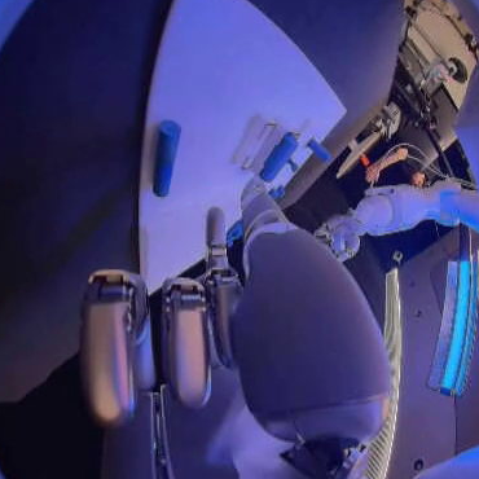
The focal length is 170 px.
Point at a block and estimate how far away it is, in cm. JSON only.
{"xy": [166, 154], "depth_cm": 10.6}
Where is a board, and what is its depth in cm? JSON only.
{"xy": [222, 67], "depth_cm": 8.8}
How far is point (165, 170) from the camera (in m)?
0.115
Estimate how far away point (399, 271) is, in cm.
237.6
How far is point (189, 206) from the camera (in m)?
0.201
